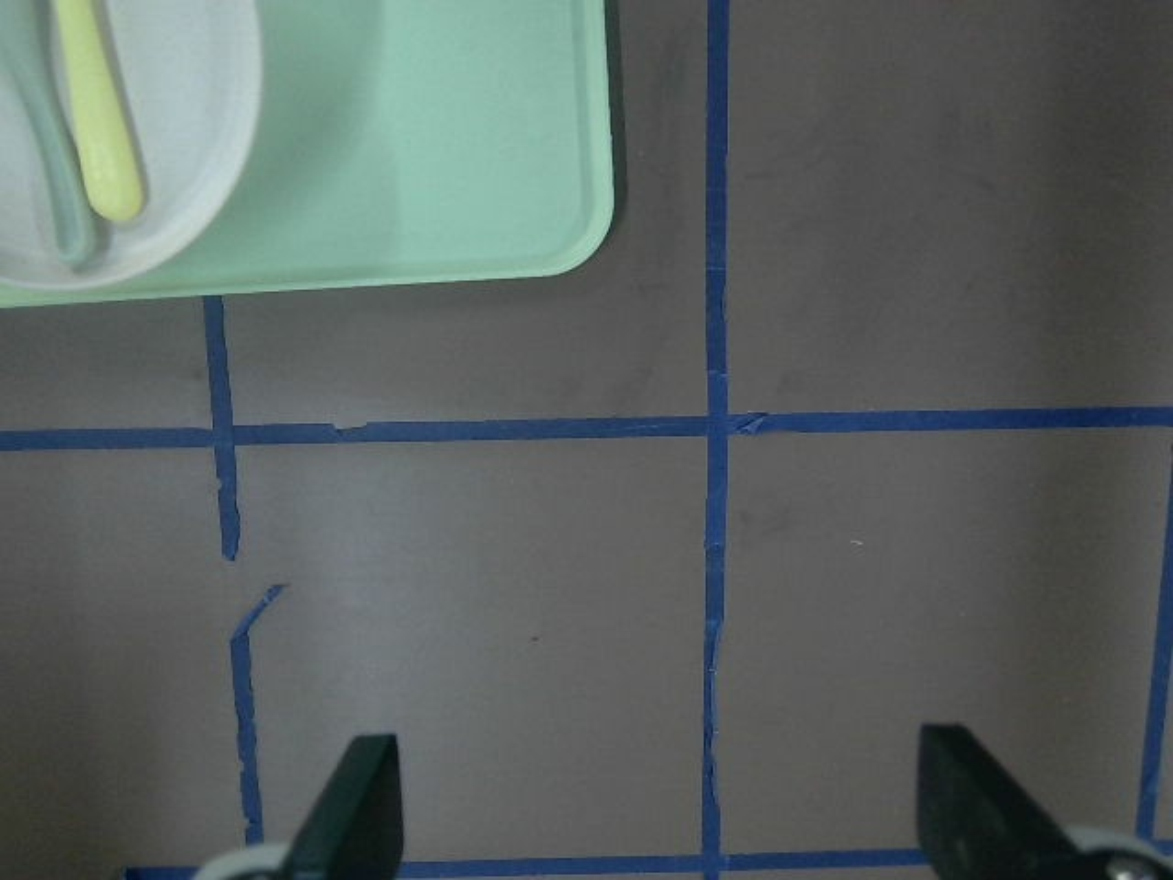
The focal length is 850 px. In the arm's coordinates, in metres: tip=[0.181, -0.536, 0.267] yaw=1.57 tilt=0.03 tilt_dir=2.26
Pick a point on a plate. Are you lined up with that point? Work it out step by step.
Plate: pixel (189, 55)
Where the gripper would land: (606, 511)
Offset right in the picture ~ -0.186 m
Offset up in the picture ~ 0.219 m
Picture right, in the arm's axes = (cos(yaw), sin(yaw)) = (cos(1.57), sin(1.57)) = (0.001, 1.000)
Picture up, in the arm's axes = (-sin(yaw), cos(yaw)) = (-1.000, 0.001)
Move = offset right * picture right + offset up * picture up = -0.186 * (0.001, 1.000) + 0.219 * (-1.000, 0.001) = (-0.219, -0.186) m
New position = tip + move = (0.181, -0.536) + (-0.219, -0.186) = (-0.038, -0.722) m
Length of the move = sqrt((-0.219)**2 + (-0.186)**2) = 0.287 m
Lined up (within 0.02 m)? 0.287 >= 0.02, so no
